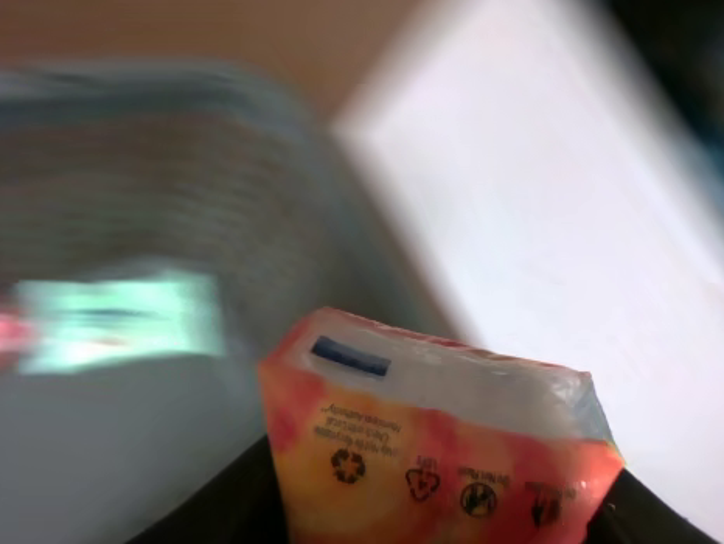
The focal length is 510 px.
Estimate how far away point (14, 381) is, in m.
0.416
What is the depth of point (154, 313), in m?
0.497
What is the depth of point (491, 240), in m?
0.698
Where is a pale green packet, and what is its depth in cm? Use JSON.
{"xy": [114, 320], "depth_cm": 47.3}
